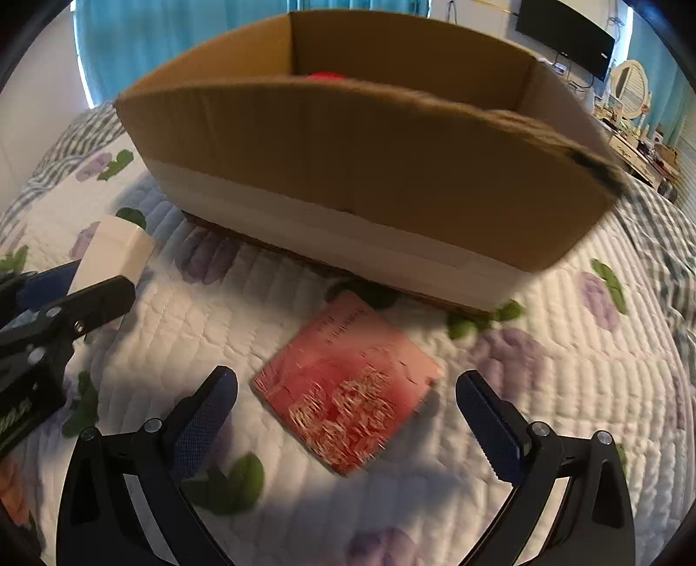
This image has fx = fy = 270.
farther of the point at (385, 189) and the point at (404, 444): the point at (404, 444)
z offset the point at (544, 288) from the point at (317, 129): 2.5 in
the point at (410, 387) or the point at (483, 243) farther away: the point at (410, 387)
camera-to-point at (157, 331) distance: 5.1 in
